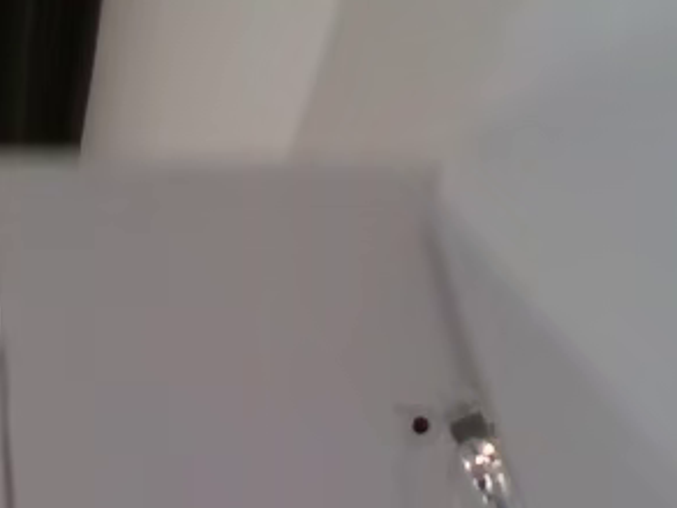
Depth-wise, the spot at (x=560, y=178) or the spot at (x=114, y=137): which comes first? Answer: the spot at (x=560, y=178)
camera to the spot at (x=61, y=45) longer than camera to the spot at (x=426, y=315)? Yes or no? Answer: yes
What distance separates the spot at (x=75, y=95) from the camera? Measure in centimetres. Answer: roughly 324.3 centimetres
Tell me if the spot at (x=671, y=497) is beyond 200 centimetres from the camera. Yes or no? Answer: no
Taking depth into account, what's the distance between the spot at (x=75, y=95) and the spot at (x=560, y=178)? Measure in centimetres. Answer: roughly 249.6 centimetres
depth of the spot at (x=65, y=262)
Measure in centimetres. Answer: roughly 97.9 centimetres
